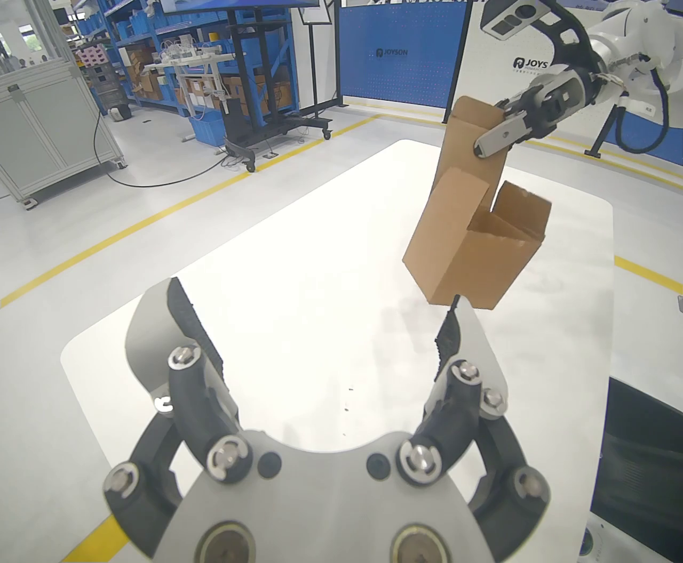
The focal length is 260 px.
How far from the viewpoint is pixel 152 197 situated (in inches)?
77.31

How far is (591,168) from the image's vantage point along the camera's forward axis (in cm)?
197.9

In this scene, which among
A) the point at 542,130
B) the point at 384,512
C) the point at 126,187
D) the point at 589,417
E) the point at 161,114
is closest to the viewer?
the point at 384,512

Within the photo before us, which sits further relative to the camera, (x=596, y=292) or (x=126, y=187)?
(x=126, y=187)

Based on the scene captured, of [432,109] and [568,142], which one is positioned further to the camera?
[432,109]

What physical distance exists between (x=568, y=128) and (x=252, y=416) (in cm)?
343.8

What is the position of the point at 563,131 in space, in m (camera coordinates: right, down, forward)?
(2.252, -1.467, 2.234)

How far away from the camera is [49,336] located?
1.111m

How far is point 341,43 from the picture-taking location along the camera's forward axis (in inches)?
119.16

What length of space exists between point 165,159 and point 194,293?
2.831 m

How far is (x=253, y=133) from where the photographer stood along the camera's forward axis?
2321mm

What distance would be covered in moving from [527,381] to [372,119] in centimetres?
353.4

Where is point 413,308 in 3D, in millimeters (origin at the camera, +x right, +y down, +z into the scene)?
(128, 32, 374)

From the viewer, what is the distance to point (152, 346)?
0.080 m

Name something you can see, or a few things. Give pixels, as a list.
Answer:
- carton (470, 234)

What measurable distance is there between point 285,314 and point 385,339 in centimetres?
14.5

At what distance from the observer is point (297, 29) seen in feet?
8.426

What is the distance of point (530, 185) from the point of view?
617 mm
